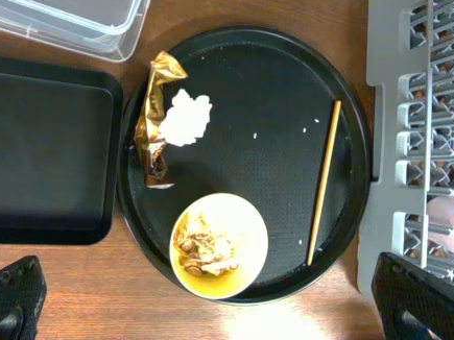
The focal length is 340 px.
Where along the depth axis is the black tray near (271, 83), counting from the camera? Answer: Roughly 474 millimetres.
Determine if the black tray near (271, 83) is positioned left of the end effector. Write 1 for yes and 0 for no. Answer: 0
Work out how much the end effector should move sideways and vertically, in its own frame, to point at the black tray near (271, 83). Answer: Right 84 millimetres, down 49 millimetres.
